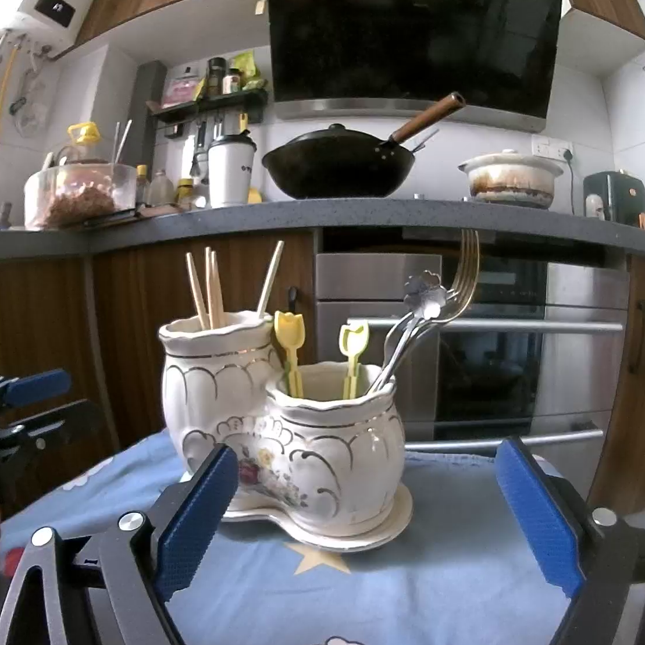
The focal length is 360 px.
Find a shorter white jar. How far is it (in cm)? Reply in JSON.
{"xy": [321, 457], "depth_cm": 18.9}
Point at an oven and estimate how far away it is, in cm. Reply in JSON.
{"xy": [528, 362], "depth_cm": 59.6}
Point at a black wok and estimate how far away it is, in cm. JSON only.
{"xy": [331, 163], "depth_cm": 67.5}
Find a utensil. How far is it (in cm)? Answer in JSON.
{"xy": [354, 336], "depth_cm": 26.0}
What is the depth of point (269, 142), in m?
1.02
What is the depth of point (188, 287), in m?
0.56
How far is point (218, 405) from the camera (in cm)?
20.5
